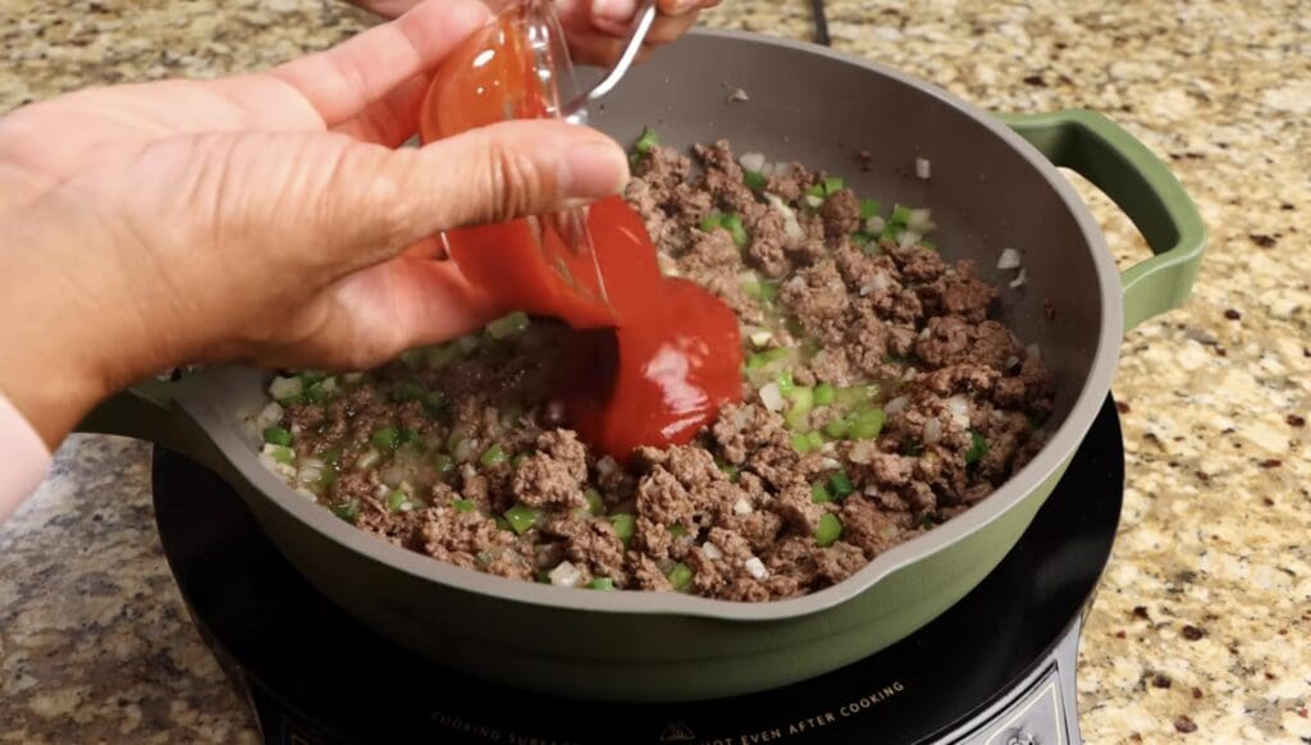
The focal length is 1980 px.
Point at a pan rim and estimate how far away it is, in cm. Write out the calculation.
Location: (716, 606)
Endpoints: (310, 528), (1123, 318)
Size in the image = √((1123 - 310)² + (528 - 318)²) = 840 px
Physical size ≈ 23.2 cm
Distance = focal length · physical size / size in the image = 1980 · 23.2 / 840 = 54.7 cm
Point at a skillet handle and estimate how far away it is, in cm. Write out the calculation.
Location: (1131, 196)
Endpoints: (1065, 112), (1191, 289)
Size in the image = √((1191 - 1065)² + (289 - 112)²) = 217 px
Physical size ≈ 7.4 cm
Distance = focal length · physical size / size in the image = 1980 · 7.4 / 217 = 67.5 cm
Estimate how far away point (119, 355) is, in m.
0.563
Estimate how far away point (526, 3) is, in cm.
65.6
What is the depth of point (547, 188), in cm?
55.8
